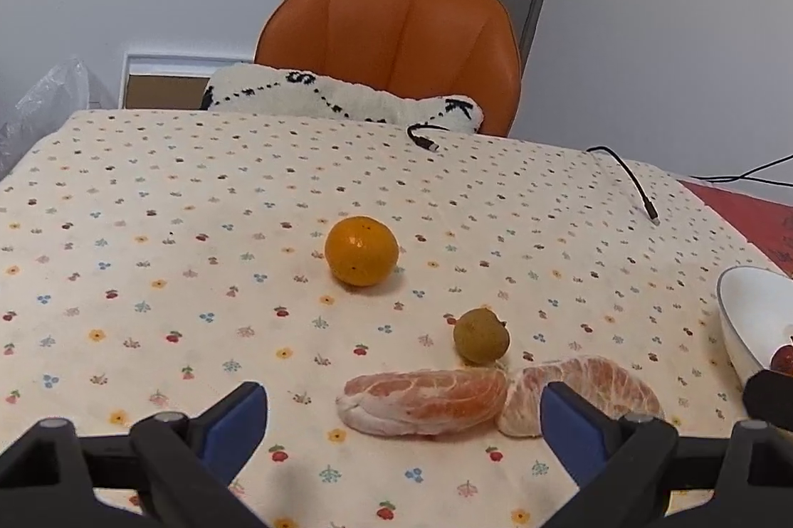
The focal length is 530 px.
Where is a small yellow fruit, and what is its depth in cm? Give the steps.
Position in the image: (362, 250)
Edge pixels: (327, 235), (392, 268)
Size in the image = √((392 - 327)² + (268 - 235)²) = 73 px
Physical size ≈ 3.9 cm
Depth = focal length × physical size / size in the image = 530 × 3.9 / 73 = 28.3 cm
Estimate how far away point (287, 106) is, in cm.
80.4
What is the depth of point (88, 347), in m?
0.204
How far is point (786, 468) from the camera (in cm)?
7.1
